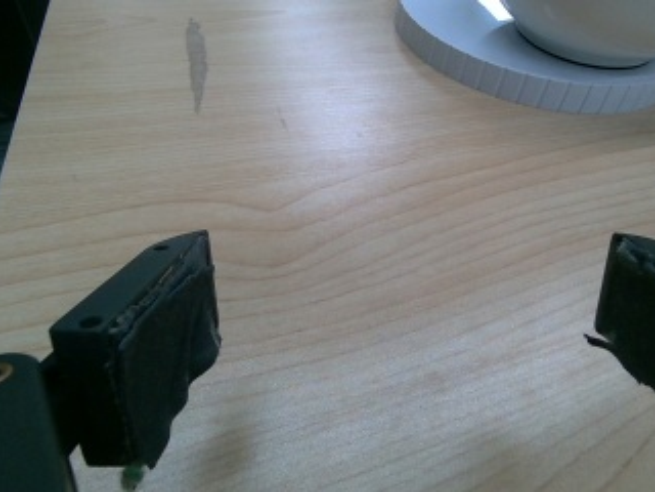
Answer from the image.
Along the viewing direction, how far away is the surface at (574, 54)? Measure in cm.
20.5 cm.
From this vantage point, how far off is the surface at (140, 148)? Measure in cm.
18.2 cm.
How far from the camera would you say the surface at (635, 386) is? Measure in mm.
119 mm.
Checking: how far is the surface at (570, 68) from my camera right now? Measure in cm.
20.7 cm.
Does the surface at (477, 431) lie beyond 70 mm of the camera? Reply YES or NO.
YES.
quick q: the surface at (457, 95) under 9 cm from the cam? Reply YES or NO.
NO.
